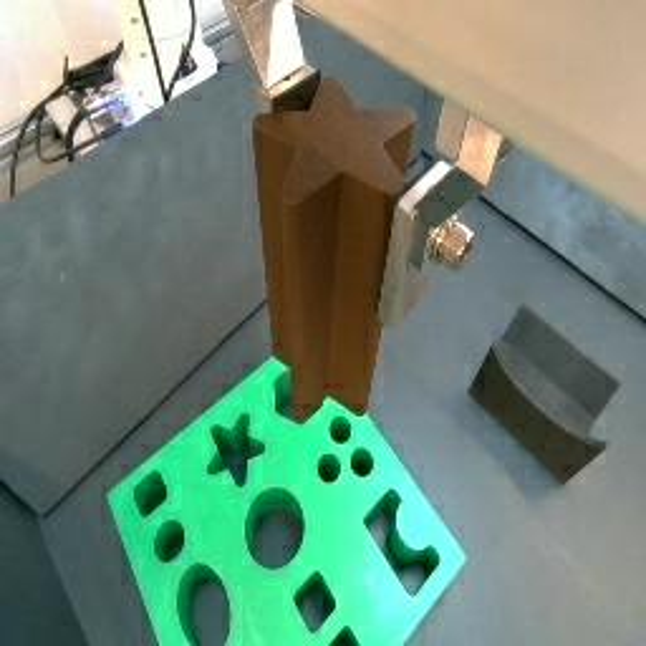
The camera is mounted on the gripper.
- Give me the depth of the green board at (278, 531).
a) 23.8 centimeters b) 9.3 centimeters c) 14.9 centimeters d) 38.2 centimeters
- d) 38.2 centimeters
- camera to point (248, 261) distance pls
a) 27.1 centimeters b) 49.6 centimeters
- b) 49.6 centimeters
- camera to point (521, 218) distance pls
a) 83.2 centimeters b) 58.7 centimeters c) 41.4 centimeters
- b) 58.7 centimeters
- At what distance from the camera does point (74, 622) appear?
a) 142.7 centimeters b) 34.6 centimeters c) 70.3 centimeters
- b) 34.6 centimeters
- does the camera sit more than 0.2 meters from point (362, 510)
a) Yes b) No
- a) Yes
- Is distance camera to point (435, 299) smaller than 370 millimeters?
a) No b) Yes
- a) No
